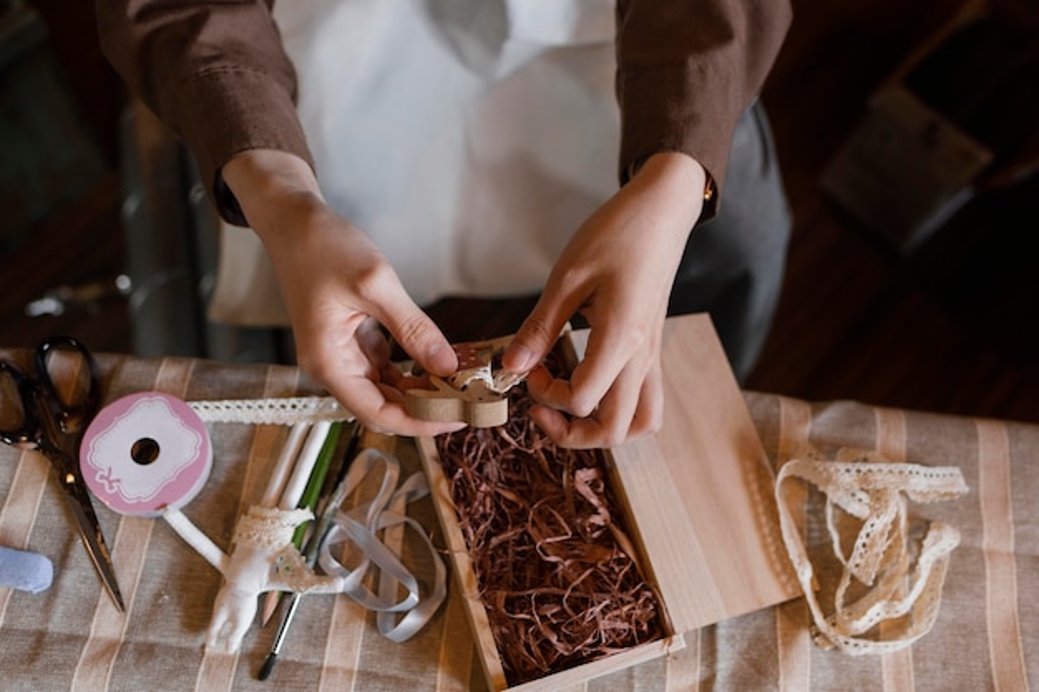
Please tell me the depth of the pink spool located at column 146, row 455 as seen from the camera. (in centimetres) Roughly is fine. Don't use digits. Seventy-eight centimetres.
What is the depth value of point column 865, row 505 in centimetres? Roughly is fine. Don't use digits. Seventy-nine centimetres.
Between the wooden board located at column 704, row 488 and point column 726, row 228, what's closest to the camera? The wooden board located at column 704, row 488.
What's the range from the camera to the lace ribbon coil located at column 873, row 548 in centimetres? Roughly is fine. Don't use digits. Seventy-eight centimetres.
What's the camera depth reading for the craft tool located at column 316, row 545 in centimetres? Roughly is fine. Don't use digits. Seventy-seven centimetres.
